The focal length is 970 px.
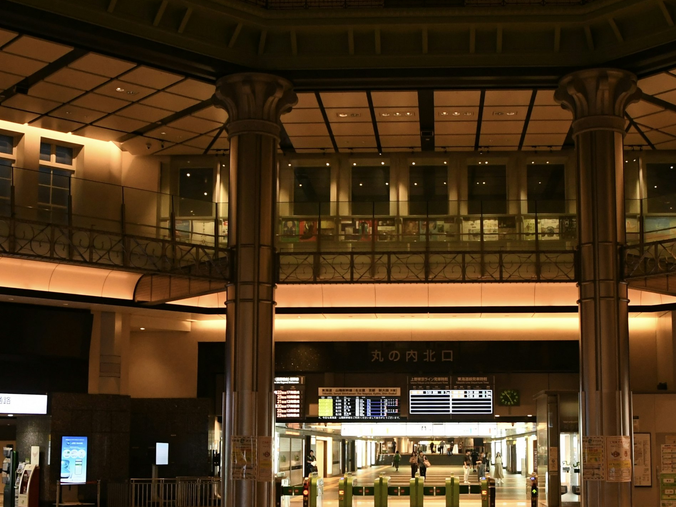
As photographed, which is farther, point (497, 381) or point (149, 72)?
point (497, 381)

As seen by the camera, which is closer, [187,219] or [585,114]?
[585,114]

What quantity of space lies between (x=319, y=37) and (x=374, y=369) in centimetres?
1125

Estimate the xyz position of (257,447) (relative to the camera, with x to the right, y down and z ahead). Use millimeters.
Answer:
(-1982, 4831, 24140)

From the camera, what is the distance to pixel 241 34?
2525 centimetres

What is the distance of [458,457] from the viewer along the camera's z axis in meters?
40.8

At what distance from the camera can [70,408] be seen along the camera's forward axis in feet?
98.9

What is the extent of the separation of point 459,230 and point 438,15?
7.11 m

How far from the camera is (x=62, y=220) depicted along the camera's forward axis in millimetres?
29245

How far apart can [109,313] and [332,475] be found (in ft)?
50.6

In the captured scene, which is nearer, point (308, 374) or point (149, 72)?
point (149, 72)

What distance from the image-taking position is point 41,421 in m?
30.3

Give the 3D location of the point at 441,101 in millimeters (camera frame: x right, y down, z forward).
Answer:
(2909, -4236, 27193)

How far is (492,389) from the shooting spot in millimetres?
30901

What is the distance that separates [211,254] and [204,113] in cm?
413

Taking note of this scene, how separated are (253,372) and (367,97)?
8.24 metres

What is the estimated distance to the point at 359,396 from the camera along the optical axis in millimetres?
31274

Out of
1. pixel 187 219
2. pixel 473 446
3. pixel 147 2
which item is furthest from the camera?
pixel 473 446

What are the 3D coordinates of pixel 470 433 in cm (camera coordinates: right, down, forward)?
(440, 595, 3165)

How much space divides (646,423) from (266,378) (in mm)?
10724

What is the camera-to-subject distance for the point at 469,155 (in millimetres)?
32068

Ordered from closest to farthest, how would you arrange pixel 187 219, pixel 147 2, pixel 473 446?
pixel 147 2 → pixel 187 219 → pixel 473 446

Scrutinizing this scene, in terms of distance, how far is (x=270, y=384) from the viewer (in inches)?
971
